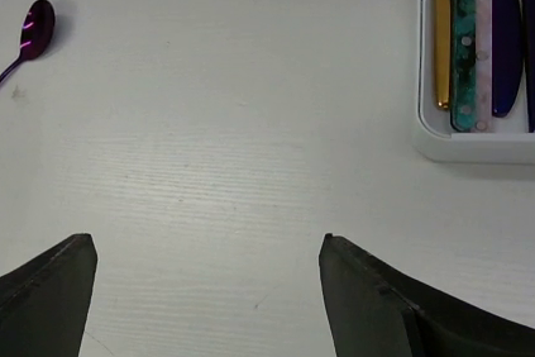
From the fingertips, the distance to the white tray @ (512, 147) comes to 8.2 in.
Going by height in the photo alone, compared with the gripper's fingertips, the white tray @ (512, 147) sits higher.
